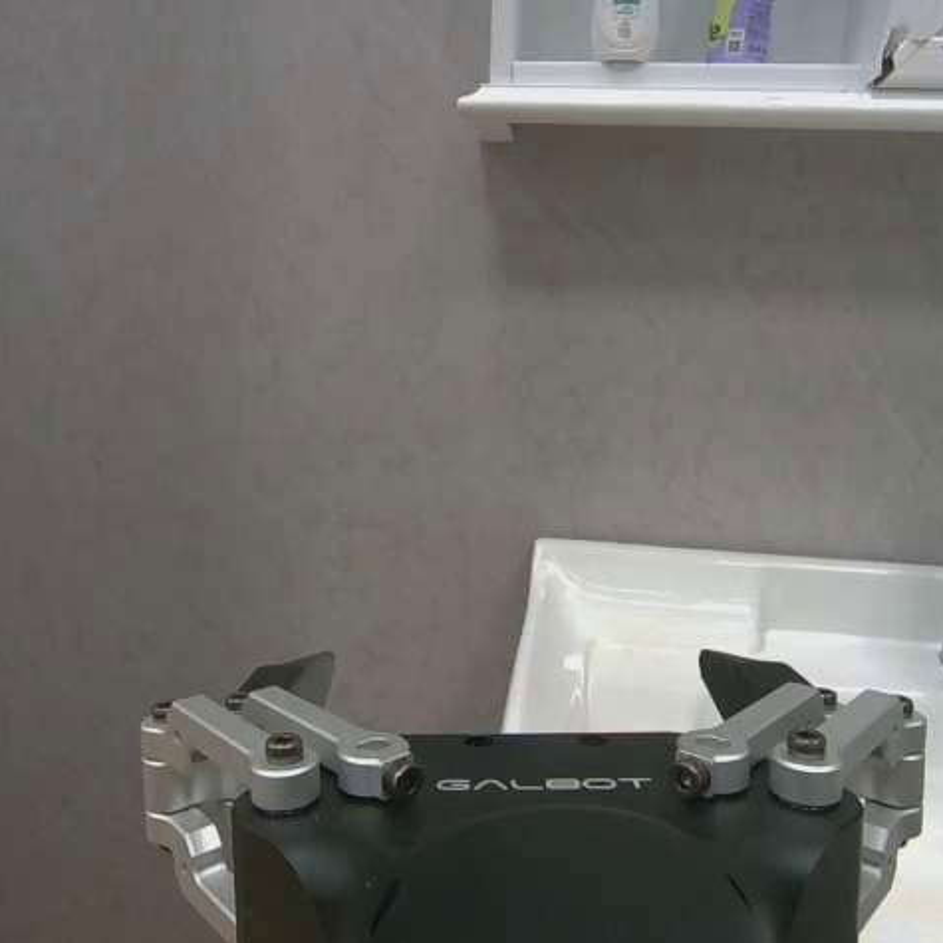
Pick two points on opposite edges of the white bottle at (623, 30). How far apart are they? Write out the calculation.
True span ≈ 4.6 cm
Edge pixels: (592, 30), (656, 30)
Apparent span = 656 − 592 = 64 px
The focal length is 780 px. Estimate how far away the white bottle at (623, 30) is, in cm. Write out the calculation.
Depth = focal length × true span ÷ apparent span = 780 × 4.6 ÷ 64 = 56.1 cm
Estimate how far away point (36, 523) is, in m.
0.830
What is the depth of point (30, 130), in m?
0.712
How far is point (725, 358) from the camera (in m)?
0.702
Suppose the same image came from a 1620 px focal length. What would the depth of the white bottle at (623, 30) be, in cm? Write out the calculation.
Depth = focal length × true span ÷ apparent span = 1620 × 4.6 ÷ 64 = 116.4 cm
